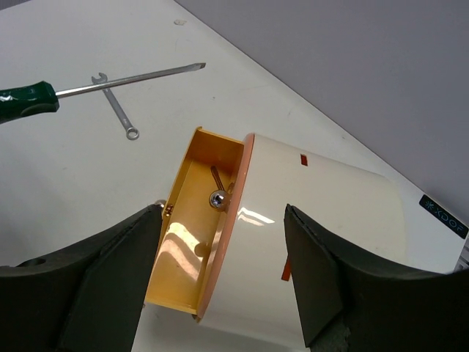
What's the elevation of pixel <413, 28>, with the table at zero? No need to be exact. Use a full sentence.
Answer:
Relative to the table, the height of pixel <413, 28> is 24 cm.
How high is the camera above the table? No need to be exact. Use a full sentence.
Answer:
The lens's height over the table is 48 cm.
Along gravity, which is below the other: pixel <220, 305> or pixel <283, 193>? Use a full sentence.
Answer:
Of pixel <220, 305> and pixel <283, 193>, pixel <220, 305> is lower.
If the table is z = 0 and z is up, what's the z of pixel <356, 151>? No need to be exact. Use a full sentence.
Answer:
Measured up from the table, pixel <356, 151> is at 0 cm.
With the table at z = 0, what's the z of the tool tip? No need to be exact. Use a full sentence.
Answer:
To bring its tips level with the table, the hand must descend 34 cm.
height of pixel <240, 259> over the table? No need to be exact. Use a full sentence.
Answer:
Relative to the table, the height of pixel <240, 259> is 24 cm.
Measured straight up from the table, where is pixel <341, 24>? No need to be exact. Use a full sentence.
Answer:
Measured up from the table, pixel <341, 24> is at 19 cm.
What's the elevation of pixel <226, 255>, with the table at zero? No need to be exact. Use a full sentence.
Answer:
Relative to the table, the height of pixel <226, 255> is 24 cm.
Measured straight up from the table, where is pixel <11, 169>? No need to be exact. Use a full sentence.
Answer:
Pixel <11, 169> is 0 cm above the table.
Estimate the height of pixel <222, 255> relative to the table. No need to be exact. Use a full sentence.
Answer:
Measured up from the table, pixel <222, 255> is at 24 cm.
